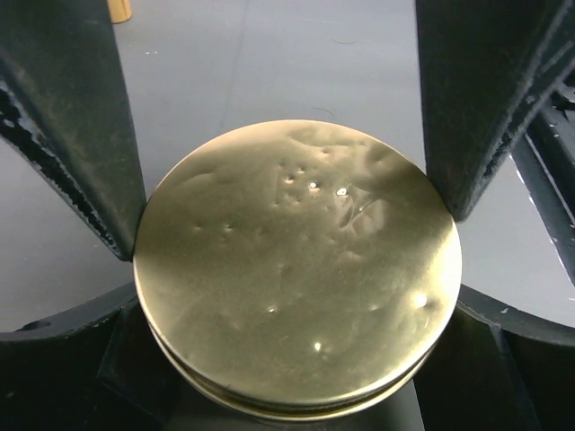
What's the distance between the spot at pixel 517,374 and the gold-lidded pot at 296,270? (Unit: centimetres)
4.7 cm.
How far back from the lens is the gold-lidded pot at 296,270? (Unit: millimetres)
82 mm.
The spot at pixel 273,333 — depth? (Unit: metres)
0.074 m.
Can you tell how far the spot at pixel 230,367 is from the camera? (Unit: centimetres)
7.0 cm.
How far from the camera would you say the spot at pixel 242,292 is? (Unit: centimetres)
7.9 cm.
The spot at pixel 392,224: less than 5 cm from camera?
No.
